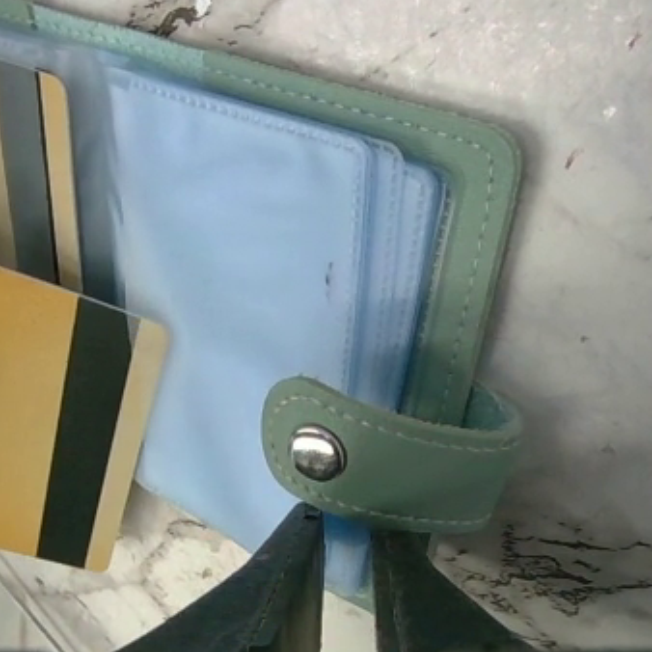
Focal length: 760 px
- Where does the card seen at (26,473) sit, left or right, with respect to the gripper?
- Left
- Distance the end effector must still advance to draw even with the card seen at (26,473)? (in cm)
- 2.5 cm
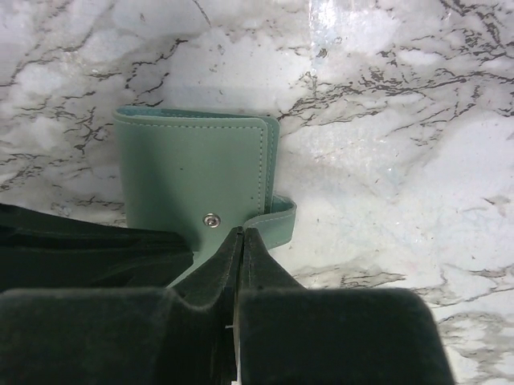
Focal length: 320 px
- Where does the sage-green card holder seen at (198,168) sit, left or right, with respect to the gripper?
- Left
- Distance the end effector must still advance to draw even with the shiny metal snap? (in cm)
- 1.1 cm
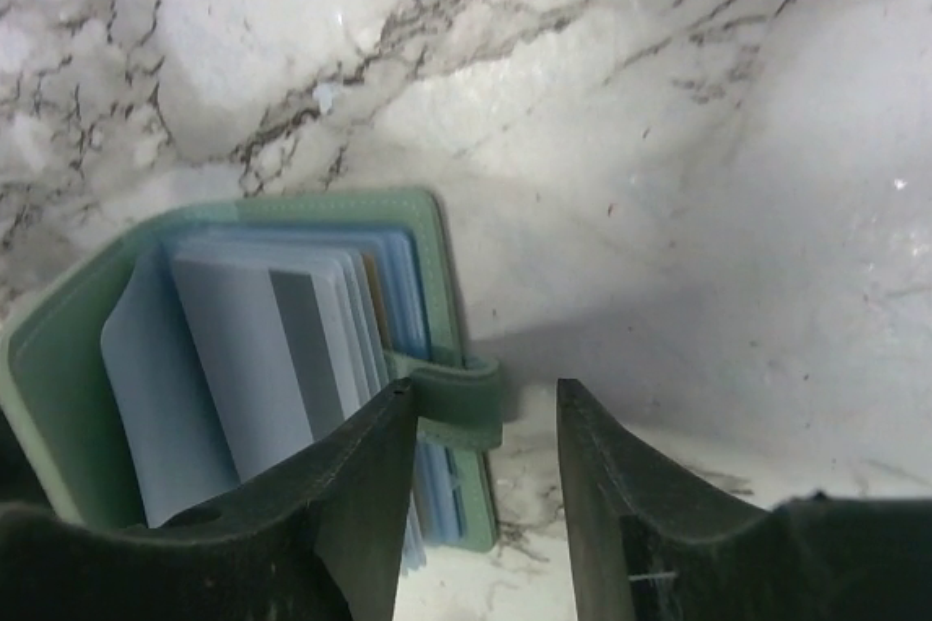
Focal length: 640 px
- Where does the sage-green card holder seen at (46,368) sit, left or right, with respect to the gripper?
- Left
